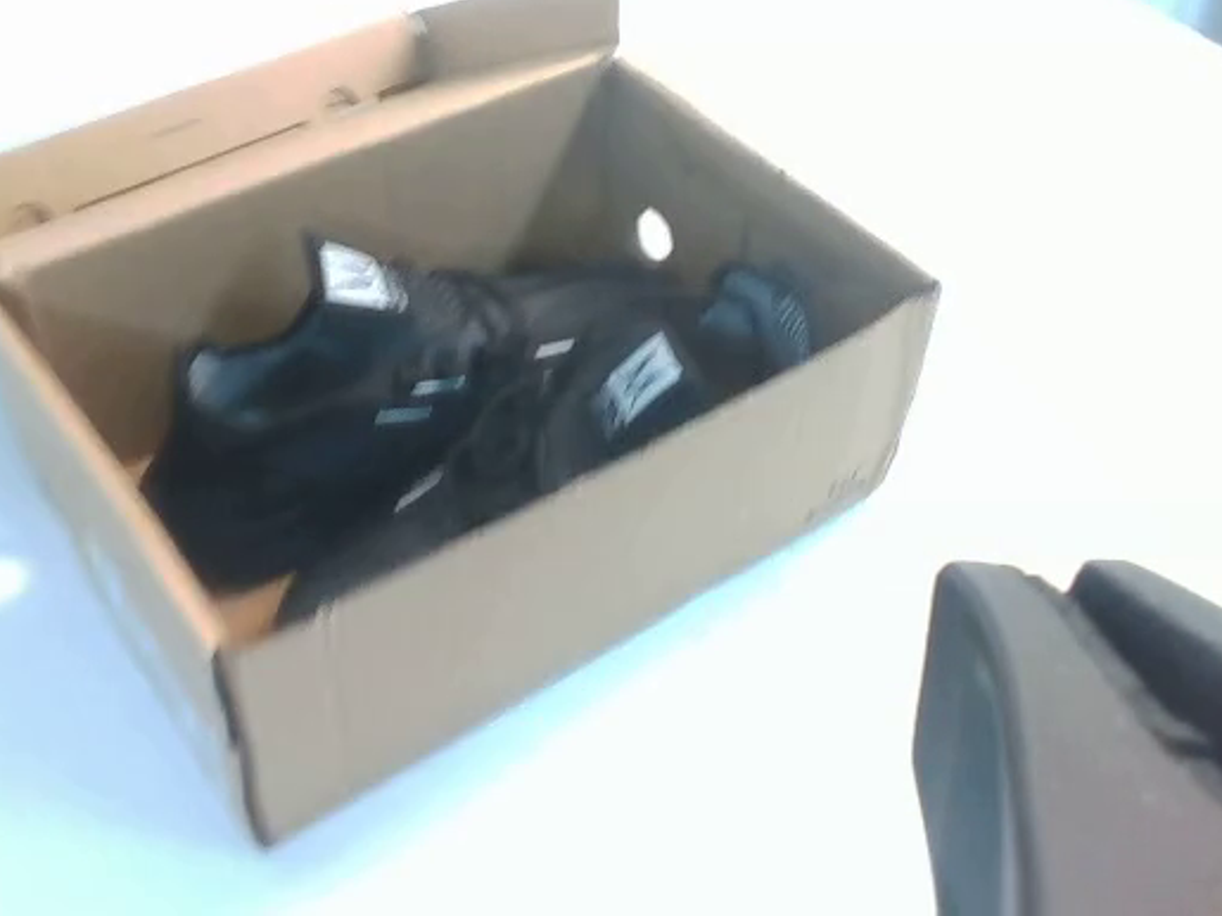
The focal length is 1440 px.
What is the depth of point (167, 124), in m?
0.77
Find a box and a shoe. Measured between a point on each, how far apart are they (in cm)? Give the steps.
Box: pixel (482, 131), depth ≈ 64.8 cm
Shoe: pixel (297, 430), depth ≈ 56.4 cm
Difference in the image plane ≈ 15.0 cm
Depth difference = 64.8 − 56.4 = 8.4 cm
Straight-line distance = √(difference in the image plane² + depth difference²) = √(15.0² + 8.4²) = 17.2 cm
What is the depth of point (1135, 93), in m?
0.86
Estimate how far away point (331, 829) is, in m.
0.53
